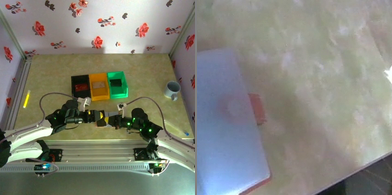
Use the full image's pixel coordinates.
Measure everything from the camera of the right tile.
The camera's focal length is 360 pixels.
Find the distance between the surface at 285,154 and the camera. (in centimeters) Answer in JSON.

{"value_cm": 30.6}

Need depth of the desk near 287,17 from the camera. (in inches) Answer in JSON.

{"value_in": 13.9}

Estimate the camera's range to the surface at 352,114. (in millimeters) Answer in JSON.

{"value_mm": 399}

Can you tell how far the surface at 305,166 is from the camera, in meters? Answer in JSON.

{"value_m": 0.321}

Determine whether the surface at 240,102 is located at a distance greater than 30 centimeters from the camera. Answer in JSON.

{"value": false}

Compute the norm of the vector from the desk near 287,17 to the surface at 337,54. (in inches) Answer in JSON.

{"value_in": 3.1}

